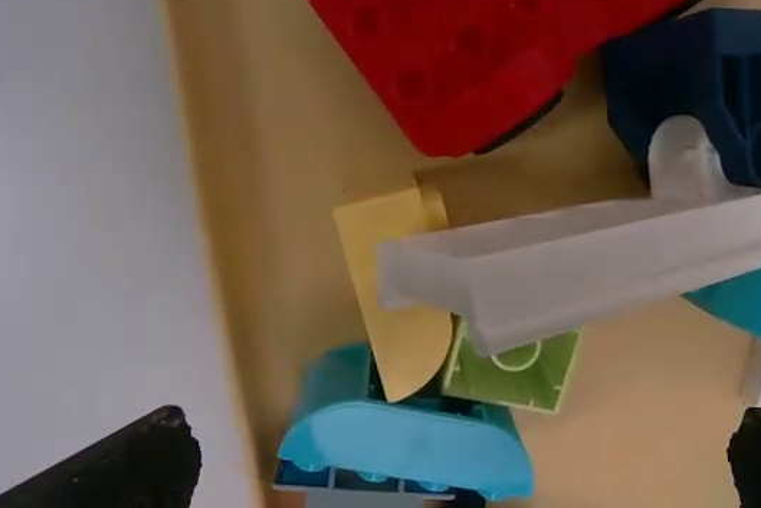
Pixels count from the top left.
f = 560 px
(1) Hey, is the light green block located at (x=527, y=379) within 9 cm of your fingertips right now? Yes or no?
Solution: Yes
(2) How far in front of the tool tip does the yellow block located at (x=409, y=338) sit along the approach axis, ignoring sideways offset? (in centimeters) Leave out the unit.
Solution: 3.6
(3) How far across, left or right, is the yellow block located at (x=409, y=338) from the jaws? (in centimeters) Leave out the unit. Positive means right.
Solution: -1.2
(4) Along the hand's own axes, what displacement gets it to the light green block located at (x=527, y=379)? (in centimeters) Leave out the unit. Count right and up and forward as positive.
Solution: 1.8, -2.5, 4.5
